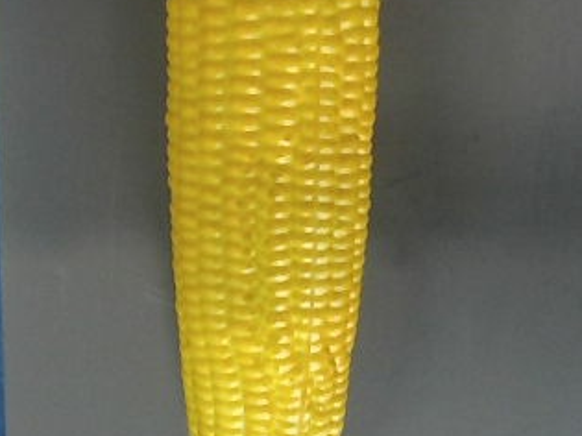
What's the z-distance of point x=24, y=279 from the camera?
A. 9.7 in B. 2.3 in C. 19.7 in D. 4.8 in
A
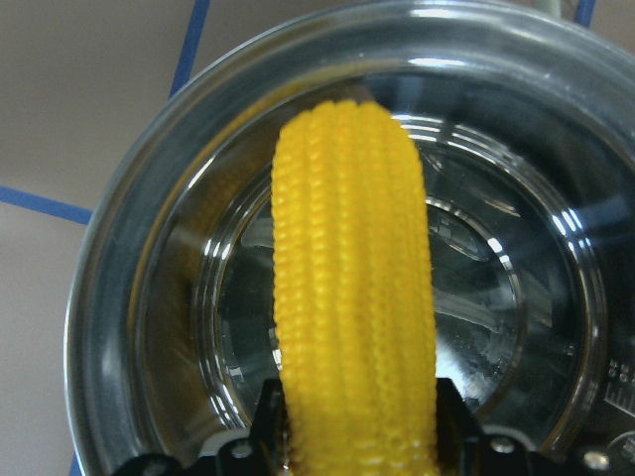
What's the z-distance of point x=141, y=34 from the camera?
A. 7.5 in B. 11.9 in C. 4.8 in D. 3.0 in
B
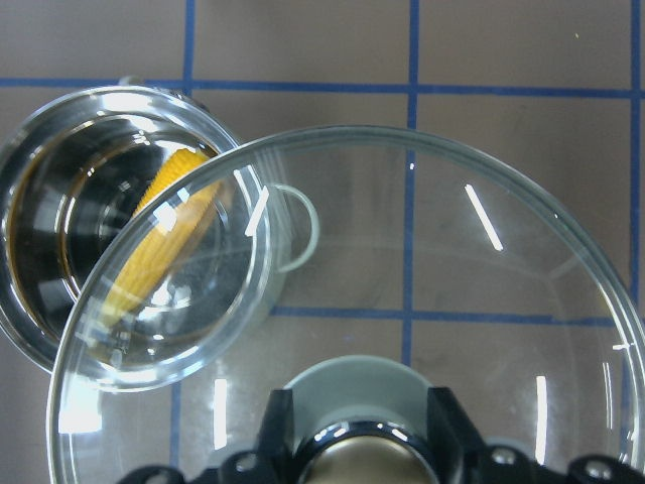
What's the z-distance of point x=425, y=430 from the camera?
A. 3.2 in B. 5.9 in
B
